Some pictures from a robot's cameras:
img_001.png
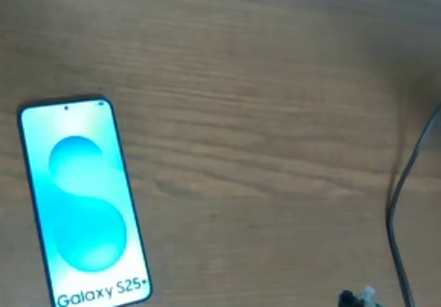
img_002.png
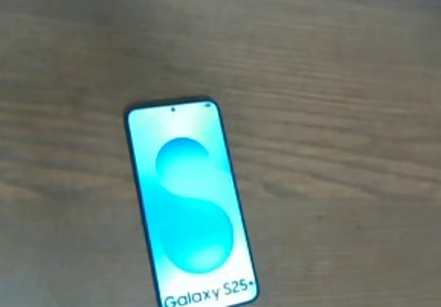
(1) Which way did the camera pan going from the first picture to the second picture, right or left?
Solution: Left
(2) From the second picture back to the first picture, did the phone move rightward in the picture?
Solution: No
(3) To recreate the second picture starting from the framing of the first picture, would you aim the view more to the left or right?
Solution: Left
